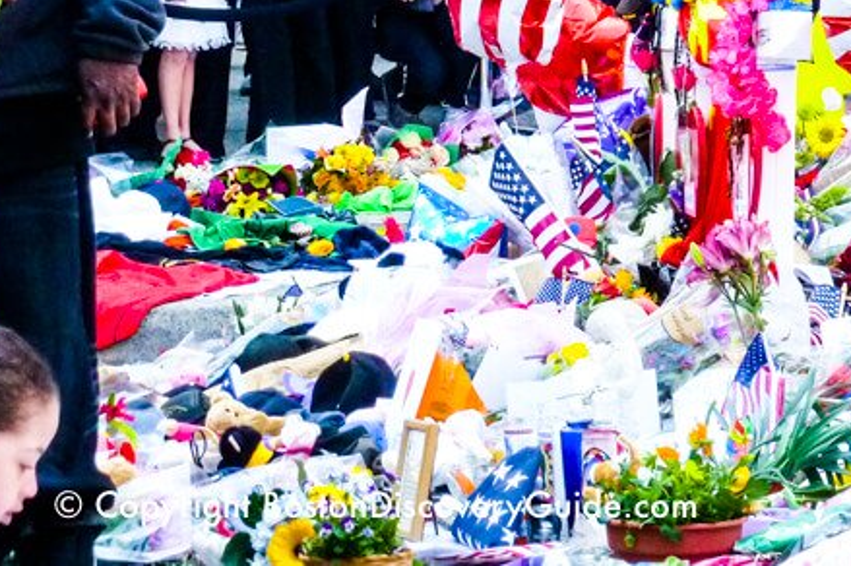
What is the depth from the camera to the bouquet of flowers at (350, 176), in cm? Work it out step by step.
Edges: (305, 185), (383, 160)
Physical size across the line of sight ≈ 24.8 cm
Size in the image = sqrt((383 - 305)^2 + (185 - 160)^2) = 82 px
Focal length ≈ 5070 px
Distance from the camera = focal length * physical size / size in the image = 5070 * 24.8 / 82 = 1533.4 cm
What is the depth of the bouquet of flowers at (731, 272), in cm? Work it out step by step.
Edges: (750, 219), (751, 330)
Physical size across the line of sight ≈ 23.6 cm
Size in the image = sqrt((751 - 750)^2 + (330 - 219)^2) = 111 px
Distance from the camera = focal length * physical size / size in the image = 5070 * 23.6 / 111 = 1077.9 cm
